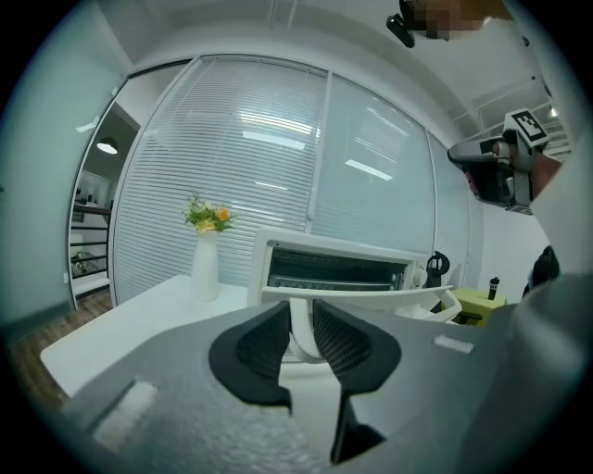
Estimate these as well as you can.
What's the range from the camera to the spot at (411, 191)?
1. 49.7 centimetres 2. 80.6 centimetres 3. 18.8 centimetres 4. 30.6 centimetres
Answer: 2.
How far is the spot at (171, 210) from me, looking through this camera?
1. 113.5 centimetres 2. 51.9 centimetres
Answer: 2.
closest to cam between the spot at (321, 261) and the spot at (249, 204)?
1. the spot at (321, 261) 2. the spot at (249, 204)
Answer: 1.
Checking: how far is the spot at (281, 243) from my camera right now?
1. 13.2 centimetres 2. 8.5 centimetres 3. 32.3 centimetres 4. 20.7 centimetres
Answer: 4.
